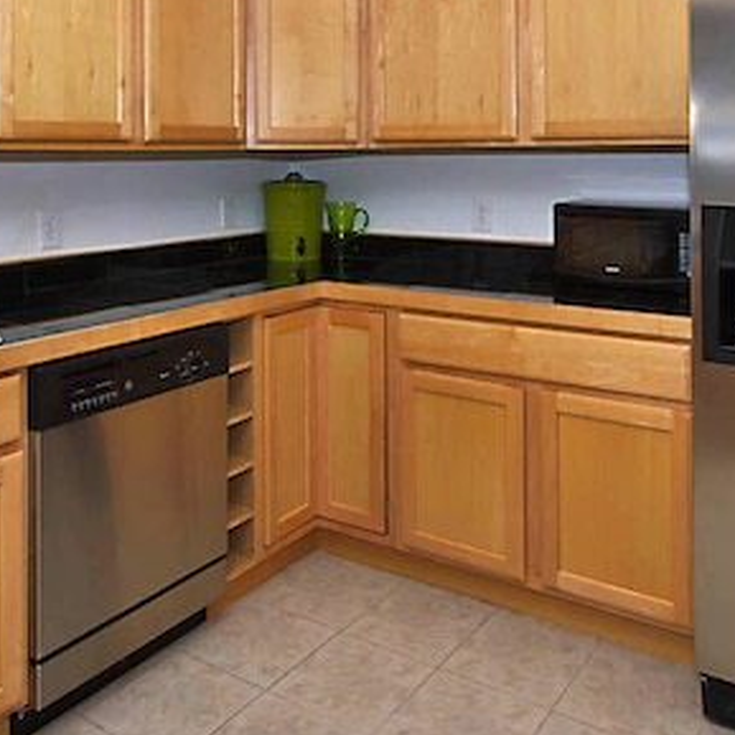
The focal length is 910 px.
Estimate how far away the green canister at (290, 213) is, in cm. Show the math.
Edge pixels: (293, 171), (293, 267)
Actual size ≈ 37.0 cm
Size in the image = 267 − 171 = 96 px
Depth = focal length × actual size / size in the image = 910 × 37.0 / 96 = 350.7 cm
